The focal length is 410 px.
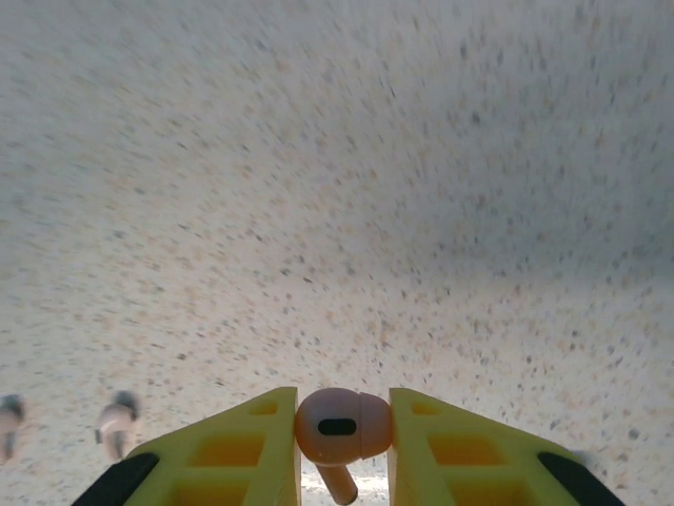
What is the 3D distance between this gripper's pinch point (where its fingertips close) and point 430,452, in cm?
3.2

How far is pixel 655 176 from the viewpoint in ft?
0.537

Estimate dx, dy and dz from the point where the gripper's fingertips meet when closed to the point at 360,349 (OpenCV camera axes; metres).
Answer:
(0.009, 0.008, 0.096)

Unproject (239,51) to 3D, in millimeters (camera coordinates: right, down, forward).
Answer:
(-50, -105, 208)

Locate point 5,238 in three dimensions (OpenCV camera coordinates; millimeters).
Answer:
(-195, -11, 239)

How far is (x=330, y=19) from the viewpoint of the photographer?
0.197 m

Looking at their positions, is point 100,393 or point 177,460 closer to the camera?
point 177,460

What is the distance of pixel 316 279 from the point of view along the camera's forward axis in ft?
0.639

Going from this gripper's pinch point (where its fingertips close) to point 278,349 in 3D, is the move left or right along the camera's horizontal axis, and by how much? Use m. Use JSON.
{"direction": "left", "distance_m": 0.030}

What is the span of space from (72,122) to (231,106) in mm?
99

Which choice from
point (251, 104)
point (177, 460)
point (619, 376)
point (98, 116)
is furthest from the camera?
point (98, 116)

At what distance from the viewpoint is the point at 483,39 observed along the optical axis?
0.180 meters

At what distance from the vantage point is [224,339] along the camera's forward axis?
8.06 inches

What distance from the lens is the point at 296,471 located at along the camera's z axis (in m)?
0.079

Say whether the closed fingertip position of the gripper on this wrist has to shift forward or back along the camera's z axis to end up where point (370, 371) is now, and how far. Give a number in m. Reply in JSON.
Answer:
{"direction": "forward", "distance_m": 0.095}

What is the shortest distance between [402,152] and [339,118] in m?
0.035

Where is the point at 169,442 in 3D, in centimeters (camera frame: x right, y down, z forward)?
(-2.8, 3.1, 6.8)

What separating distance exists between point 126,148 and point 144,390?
0.130 metres

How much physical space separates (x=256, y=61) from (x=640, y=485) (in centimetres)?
25.1

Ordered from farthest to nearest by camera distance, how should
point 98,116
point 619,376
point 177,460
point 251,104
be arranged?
point 98,116, point 251,104, point 619,376, point 177,460

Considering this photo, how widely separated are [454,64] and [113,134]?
0.594 ft

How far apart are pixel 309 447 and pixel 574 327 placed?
135mm

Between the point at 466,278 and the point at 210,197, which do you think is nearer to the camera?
the point at 466,278

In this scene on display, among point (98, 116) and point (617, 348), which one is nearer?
point (617, 348)

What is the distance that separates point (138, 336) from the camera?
0.216m

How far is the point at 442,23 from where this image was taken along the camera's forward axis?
18.5cm

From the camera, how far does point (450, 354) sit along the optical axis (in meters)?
0.180
